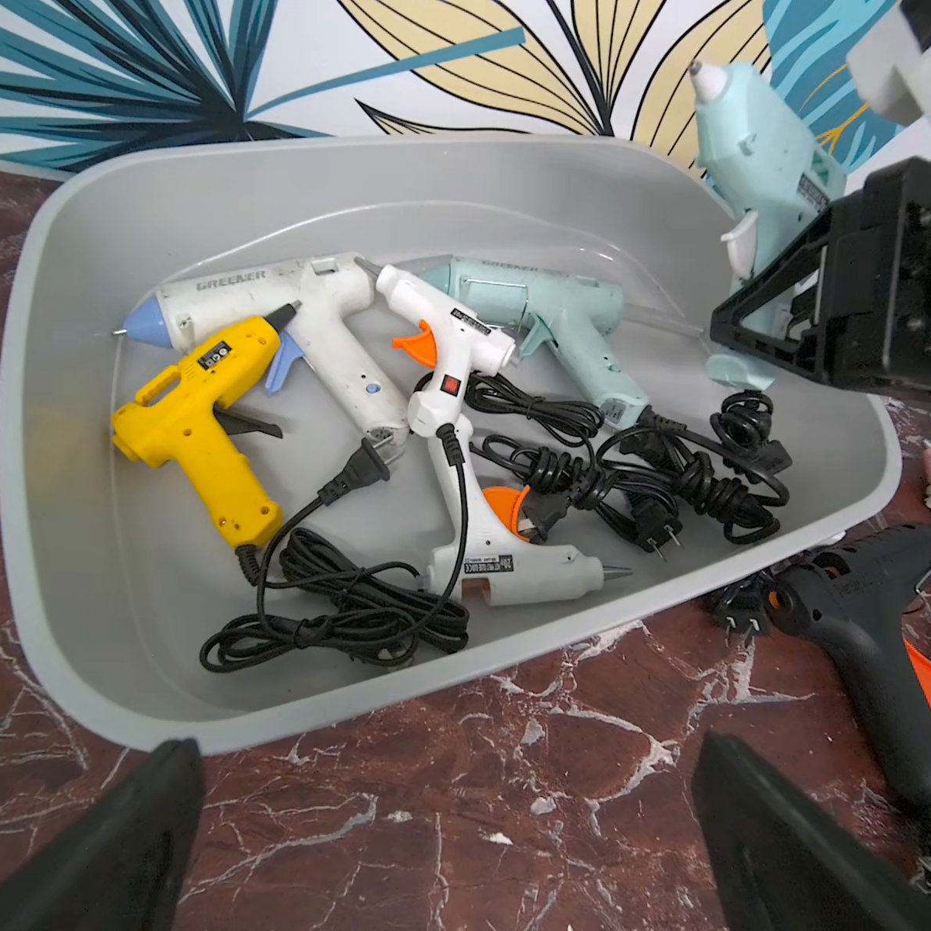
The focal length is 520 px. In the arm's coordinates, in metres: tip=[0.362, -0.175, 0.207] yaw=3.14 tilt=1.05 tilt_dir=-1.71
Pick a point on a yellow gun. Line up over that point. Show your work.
Yellow gun: at (167, 428)
Going straight down, the gripper lands at: (361, 793)
Offset right in the picture ≈ -0.124 m
Offset up in the picture ≈ 0.164 m
Picture right, in the arm's axes = (cos(yaw), sin(yaw)) = (cos(3.14), sin(3.14)) = (-1.000, 0.002)
Picture up, in the arm's axes = (-sin(yaw), cos(yaw)) = (-0.002, -1.000)
Move = offset right * picture right + offset up * picture up = -0.124 * (-1.000, 0.002) + 0.164 * (-0.002, -1.000) = (0.124, -0.164) m
New position = tip + move = (0.362, -0.175) + (0.124, -0.164) = (0.486, -0.339) m
Distance to move = sqrt(0.124^2 + (-0.164)^2) = 0.206 m
Lined up to begin with (within 0.02 m)? 0.206 >= 0.02, so no
